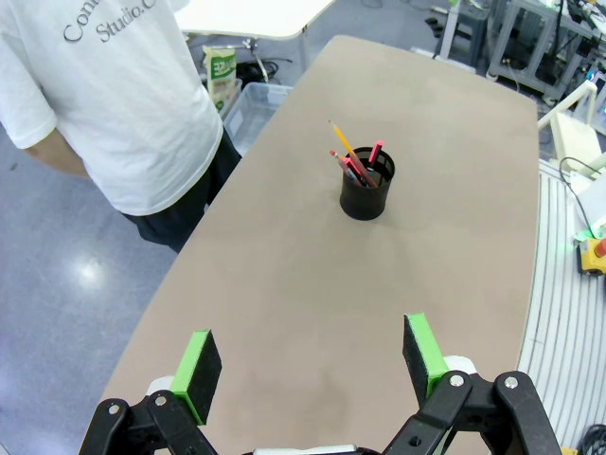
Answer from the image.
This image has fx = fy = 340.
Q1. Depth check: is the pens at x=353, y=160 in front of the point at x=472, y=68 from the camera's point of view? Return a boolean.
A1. true

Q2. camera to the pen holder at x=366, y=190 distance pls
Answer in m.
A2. ~0.517 m

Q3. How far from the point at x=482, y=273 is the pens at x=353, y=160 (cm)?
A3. ~29.6 cm

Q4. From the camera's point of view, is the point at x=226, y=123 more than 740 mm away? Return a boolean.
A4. true

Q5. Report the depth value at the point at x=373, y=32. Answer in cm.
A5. ~245.9 cm

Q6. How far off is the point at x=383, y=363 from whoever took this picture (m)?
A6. ~0.480 m

